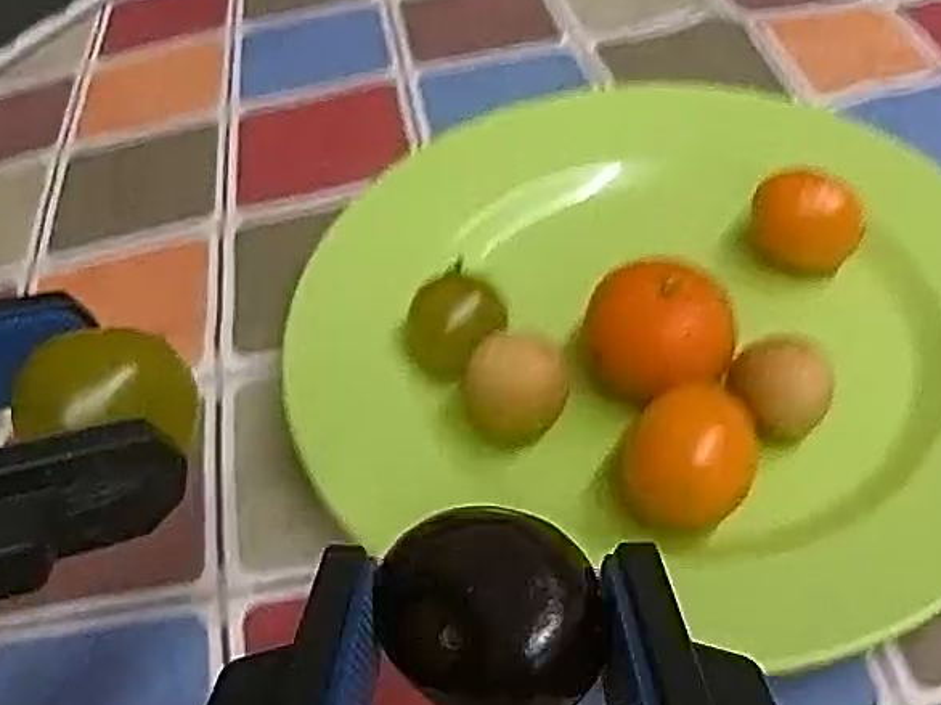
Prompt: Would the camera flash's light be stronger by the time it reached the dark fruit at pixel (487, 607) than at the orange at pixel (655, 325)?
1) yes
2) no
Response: 1)

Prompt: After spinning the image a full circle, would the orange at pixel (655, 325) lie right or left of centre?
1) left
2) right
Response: 2)

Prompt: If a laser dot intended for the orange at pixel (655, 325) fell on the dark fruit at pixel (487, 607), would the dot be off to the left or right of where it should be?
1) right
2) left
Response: 2)

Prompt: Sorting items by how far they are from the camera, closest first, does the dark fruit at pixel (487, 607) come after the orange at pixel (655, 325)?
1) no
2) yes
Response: 1)

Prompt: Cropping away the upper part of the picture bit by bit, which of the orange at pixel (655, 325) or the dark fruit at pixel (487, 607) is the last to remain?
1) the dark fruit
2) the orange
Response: 1)

